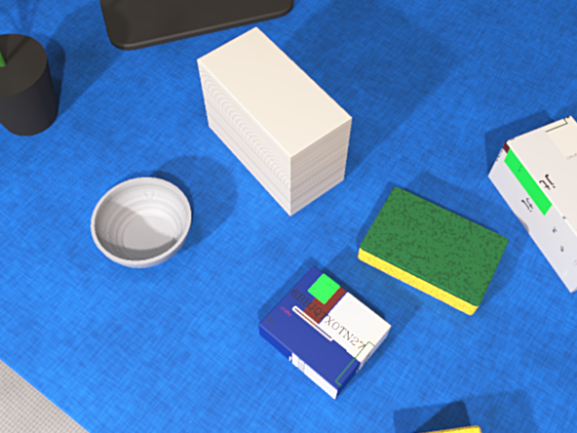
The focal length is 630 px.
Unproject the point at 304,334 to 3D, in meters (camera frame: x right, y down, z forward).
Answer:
(0.013, 0.097, 0.523)

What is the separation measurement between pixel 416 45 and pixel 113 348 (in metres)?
0.46

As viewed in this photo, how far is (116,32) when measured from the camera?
28.27 inches

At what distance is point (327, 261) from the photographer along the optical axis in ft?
1.93

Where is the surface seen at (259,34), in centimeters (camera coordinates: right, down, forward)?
(-2.7, -17.0, 59.3)

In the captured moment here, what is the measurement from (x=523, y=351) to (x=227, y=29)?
47.1 centimetres

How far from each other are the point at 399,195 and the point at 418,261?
70 millimetres

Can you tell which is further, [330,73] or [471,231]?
[330,73]

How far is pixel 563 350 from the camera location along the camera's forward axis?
1.787 feet

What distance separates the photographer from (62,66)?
2.316ft

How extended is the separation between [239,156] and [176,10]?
219 millimetres

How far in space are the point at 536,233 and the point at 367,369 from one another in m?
0.21

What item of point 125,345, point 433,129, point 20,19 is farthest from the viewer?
point 20,19

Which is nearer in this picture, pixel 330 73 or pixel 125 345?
pixel 125 345

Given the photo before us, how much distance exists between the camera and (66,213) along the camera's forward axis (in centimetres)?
61.3

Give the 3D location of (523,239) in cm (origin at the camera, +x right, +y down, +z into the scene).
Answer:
(22.3, 2.2, 59.8)

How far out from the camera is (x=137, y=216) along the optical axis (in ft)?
1.99

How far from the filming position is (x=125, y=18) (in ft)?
2.39

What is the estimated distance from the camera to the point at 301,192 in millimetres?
588

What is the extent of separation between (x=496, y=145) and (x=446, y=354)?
23.4cm

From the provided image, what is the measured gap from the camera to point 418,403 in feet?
1.72

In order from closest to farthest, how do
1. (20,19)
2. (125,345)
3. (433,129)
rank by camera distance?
(125,345) < (433,129) < (20,19)
